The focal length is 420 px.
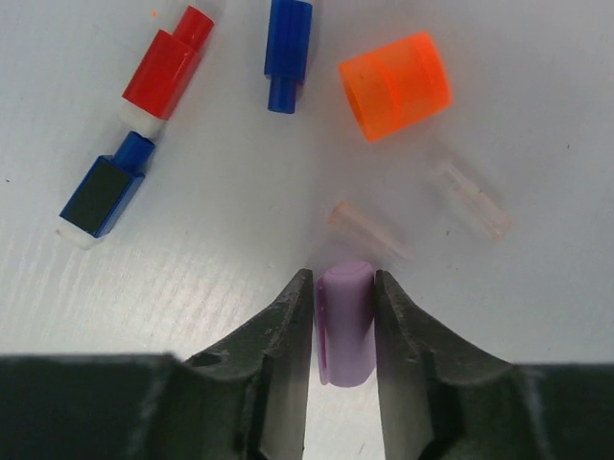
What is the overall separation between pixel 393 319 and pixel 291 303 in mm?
27

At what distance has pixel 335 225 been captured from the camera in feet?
0.490

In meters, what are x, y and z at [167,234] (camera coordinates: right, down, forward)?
(-0.048, 0.002, 0.150)

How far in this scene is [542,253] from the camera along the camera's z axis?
152 mm

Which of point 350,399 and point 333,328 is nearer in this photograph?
point 333,328

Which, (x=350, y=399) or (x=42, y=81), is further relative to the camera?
(x=350, y=399)

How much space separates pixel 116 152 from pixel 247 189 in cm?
4.2

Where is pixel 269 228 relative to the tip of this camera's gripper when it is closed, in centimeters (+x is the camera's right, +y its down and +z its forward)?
(-2.7, -1.8, 0.1)

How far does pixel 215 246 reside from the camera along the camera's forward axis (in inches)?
5.95

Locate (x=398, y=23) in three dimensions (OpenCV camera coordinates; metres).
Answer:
(0.031, -0.070, 0.137)

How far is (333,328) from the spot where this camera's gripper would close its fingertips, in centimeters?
2.1

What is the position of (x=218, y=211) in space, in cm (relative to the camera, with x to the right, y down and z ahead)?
(-3.1, -0.7, 14.9)

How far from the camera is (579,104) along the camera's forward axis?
14.2 cm

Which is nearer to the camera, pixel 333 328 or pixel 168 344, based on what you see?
pixel 333 328

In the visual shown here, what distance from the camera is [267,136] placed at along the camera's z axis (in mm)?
144

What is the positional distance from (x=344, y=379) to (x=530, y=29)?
13.7 centimetres

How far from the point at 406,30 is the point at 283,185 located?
0.222 feet

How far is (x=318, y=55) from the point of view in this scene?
139 mm

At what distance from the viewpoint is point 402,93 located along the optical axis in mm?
130

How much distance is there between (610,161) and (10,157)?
0.212m

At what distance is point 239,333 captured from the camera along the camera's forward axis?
9.1 centimetres

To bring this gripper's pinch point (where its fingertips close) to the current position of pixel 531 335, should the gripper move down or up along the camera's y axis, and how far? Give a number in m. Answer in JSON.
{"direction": "down", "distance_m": 0.026}

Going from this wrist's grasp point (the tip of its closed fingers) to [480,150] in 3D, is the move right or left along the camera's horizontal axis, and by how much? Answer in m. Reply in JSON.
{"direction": "right", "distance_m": 0.049}

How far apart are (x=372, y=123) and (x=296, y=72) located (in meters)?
0.029

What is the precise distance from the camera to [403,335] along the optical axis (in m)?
0.086
